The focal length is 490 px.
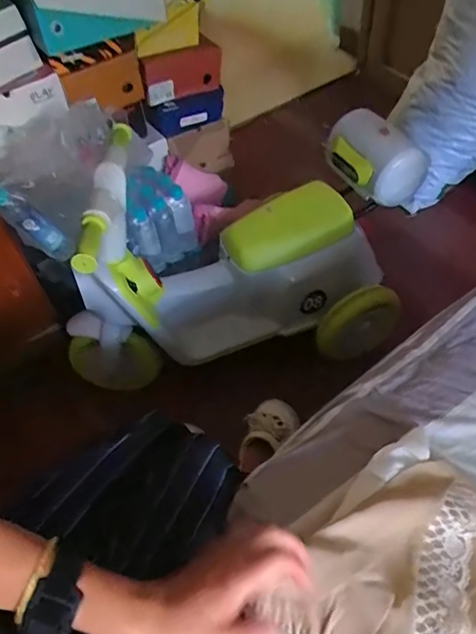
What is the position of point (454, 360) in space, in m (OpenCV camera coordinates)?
(0.268, 0.055, 0.604)

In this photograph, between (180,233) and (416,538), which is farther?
(180,233)

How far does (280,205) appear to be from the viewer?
1.086m

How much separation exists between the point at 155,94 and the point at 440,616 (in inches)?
46.69

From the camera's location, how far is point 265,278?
1.035 meters

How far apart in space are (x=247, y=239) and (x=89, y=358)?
0.437 m

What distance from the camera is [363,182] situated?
1.048 metres

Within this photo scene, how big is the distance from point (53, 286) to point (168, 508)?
91.6 centimetres

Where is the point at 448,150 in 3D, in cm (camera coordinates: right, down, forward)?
(61.9, -49.2, 143.7)

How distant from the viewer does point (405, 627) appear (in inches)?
16.43

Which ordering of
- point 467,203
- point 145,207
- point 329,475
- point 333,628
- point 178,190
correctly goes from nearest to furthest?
1. point 333,628
2. point 329,475
3. point 145,207
4. point 178,190
5. point 467,203

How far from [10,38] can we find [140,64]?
1.221 feet

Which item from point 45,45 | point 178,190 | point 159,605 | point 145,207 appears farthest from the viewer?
point 178,190

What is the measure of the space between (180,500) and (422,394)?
307 millimetres

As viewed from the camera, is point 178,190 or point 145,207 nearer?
point 145,207

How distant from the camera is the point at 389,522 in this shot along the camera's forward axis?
18.60 inches

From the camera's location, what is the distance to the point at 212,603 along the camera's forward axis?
1.248 ft

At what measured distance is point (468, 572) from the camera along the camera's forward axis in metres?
0.456

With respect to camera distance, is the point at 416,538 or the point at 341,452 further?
the point at 341,452

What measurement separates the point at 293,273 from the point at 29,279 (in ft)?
1.807

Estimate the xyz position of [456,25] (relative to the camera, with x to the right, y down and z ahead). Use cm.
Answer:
(61.5, -82.2, 137.4)

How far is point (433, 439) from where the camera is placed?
1.789 feet

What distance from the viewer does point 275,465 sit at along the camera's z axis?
58.1cm
